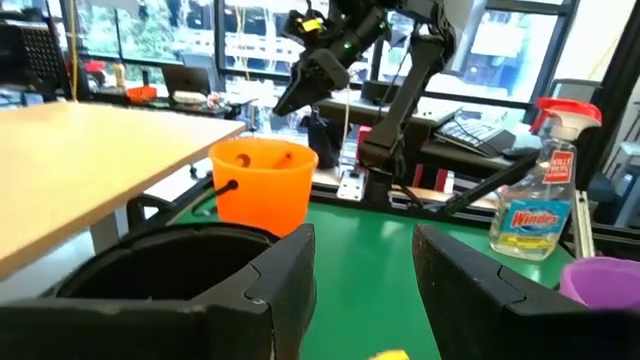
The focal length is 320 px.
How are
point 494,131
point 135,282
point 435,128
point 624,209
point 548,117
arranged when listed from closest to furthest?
point 135,282 → point 548,117 → point 435,128 → point 494,131 → point 624,209

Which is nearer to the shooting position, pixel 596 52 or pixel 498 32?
pixel 596 52

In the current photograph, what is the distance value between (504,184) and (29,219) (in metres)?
0.790

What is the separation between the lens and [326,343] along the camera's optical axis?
0.355m

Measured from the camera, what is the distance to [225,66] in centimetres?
323.3

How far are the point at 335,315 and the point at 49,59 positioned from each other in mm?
2226

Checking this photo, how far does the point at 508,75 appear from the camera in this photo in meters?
3.054

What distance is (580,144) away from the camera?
0.575m

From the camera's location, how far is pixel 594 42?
2576 mm

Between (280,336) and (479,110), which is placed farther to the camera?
(479,110)

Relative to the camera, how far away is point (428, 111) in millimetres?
1063

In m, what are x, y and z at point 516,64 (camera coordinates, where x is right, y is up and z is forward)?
(1.819, 1.114, 3.010)

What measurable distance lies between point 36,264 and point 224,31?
3.183 m

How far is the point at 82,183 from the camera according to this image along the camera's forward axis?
594 millimetres

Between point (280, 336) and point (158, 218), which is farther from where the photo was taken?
point (158, 218)

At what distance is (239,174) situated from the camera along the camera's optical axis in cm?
45.3

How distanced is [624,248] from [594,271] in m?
0.433

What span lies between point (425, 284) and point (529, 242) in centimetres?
56.0

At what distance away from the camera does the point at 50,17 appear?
1.698 meters

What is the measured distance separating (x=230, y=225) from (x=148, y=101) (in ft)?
6.113

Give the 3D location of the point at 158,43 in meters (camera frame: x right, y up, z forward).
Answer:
(-1.619, 1.375, 3.158)

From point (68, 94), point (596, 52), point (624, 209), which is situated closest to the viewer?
point (68, 94)

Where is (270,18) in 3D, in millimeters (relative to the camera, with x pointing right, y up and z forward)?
(-500, 1571, 3071)
